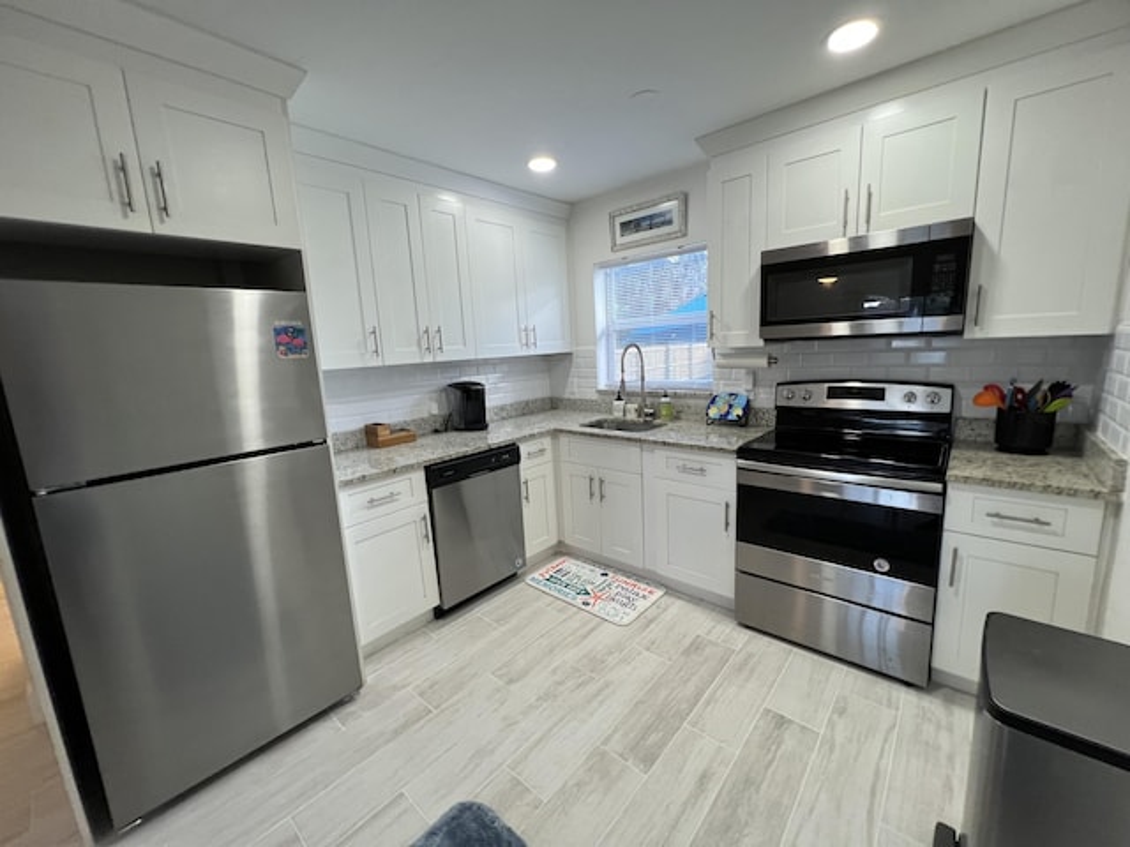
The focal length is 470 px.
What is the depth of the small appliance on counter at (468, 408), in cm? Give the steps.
Endpoints: (465, 380), (465, 431)
Real size ≈ 33.2 cm
Apparent size = 431 - 380 = 51 px
Distance from the camera = focal length · real size / apparent size = 470 · 33.2 / 51 = 306.0 cm
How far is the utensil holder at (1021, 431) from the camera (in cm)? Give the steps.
Endpoints: (994, 430), (1055, 430)
Real size ≈ 24.8 cm
Apparent size = 1055 - 994 = 61 px
Distance from the camera = focal length · real size / apparent size = 470 · 24.8 / 61 = 191.1 cm
